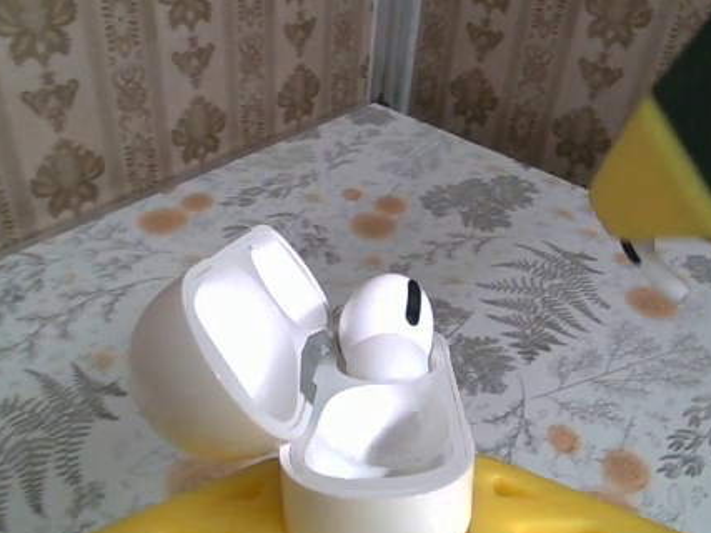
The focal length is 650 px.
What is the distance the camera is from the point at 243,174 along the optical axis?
0.633m

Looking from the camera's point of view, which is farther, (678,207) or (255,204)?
(255,204)

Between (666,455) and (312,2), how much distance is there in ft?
1.810

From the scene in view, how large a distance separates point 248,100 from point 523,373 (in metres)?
0.415

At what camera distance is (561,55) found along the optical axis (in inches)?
26.81

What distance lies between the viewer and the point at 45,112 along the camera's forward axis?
521 millimetres

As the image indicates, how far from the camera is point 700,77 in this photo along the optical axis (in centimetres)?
13.0

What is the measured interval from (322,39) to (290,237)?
0.293m

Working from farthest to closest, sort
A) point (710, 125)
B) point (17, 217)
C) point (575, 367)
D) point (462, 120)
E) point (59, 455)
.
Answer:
1. point (462, 120)
2. point (17, 217)
3. point (575, 367)
4. point (59, 455)
5. point (710, 125)

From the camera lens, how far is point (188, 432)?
6.4cm

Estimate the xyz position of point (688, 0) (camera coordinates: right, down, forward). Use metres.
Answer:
(0.307, -0.244, 0.583)

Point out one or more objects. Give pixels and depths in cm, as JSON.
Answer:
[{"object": "lid", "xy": [232, 352], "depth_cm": 6.7}, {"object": "seated earbud", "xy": [385, 322], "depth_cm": 9.3}, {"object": "white charging case", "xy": [375, 508], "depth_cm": 6.3}]

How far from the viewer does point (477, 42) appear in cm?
74.2

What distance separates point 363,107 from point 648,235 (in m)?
0.656

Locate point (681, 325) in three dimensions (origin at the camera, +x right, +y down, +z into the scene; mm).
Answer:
(252, 46, 496)

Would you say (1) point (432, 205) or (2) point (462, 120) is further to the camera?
(2) point (462, 120)

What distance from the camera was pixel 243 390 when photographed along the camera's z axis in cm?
6.4

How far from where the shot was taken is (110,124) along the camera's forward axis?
22.50 inches
